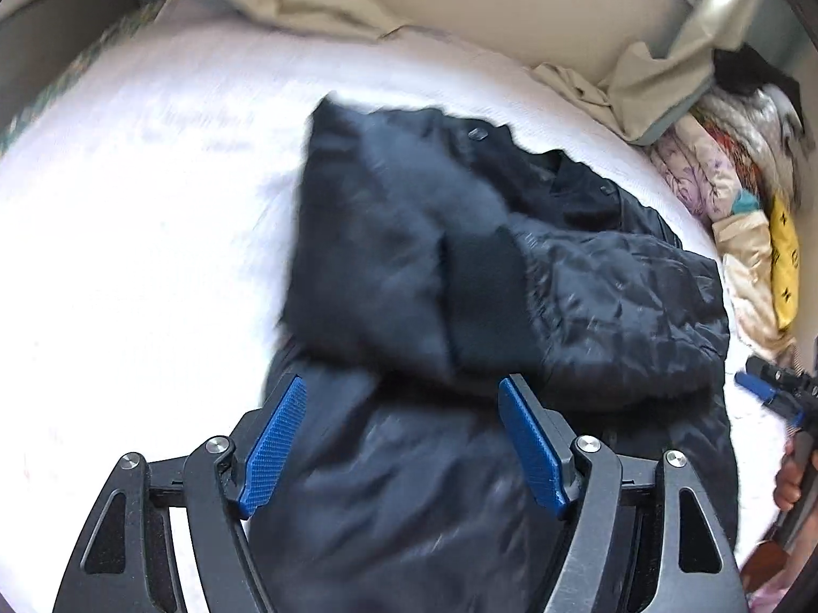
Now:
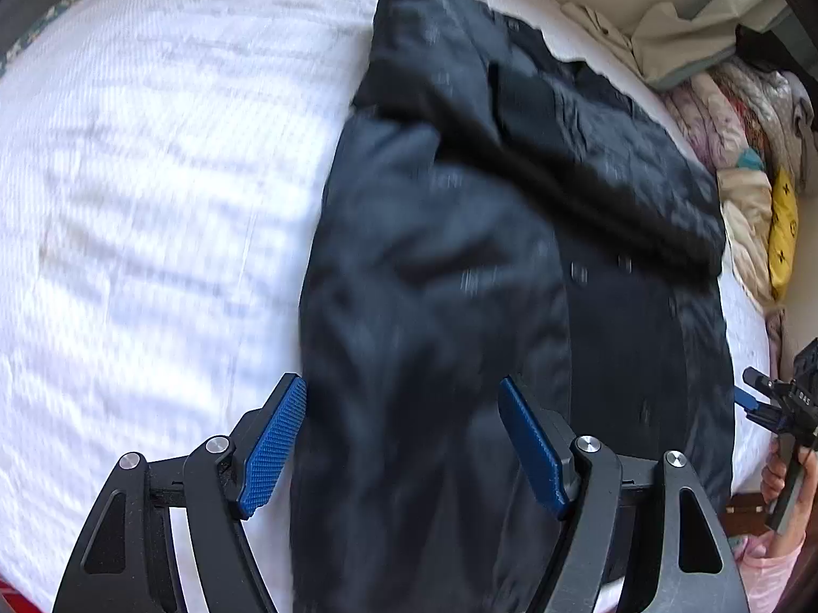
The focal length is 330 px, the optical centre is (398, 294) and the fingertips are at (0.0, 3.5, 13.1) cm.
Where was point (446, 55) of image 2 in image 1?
[376, 257]
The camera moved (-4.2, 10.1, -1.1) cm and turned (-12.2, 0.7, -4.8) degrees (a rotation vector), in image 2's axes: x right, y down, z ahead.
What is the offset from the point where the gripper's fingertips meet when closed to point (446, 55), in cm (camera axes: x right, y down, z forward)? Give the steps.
Match in image 1: (376, 257)
Lens distortion: too large to triangulate
Estimated depth ~ 17.8 cm
Right of the camera ~ 3.2 cm
Down from the camera ~ -16.2 cm
From the fingertips = (right, down, depth) - fingertips = (3.2, -16.2, 17.8) - (0.0, 3.5, 13.1) = (3.2, -19.7, 4.7) cm
Between the fingers? no
